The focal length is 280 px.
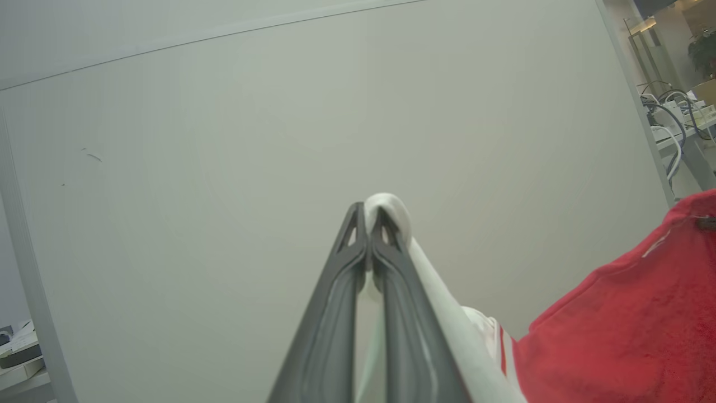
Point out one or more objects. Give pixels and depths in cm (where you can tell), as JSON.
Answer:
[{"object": "pale wall panel", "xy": [279, 140], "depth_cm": 44.3}, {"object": "garment", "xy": [626, 324]}]

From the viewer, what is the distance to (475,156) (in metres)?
0.474

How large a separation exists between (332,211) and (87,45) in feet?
1.602

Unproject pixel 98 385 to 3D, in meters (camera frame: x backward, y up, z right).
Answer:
(-0.384, -0.295, -0.395)

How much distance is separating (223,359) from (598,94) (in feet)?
2.700

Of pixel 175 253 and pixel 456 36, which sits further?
pixel 456 36

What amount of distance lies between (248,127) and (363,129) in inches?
7.40

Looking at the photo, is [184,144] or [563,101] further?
[563,101]

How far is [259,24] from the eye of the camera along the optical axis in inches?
17.87

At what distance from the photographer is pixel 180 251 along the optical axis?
0.415 m

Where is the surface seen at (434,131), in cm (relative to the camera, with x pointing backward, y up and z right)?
(-47.0, 10.3, 13.2)

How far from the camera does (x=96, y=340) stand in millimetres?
390

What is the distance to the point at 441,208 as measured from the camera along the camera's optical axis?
460 mm

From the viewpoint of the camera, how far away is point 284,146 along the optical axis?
1.454ft

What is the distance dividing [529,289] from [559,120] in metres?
0.313

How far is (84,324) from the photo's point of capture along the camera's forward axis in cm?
39.0

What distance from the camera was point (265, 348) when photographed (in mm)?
414
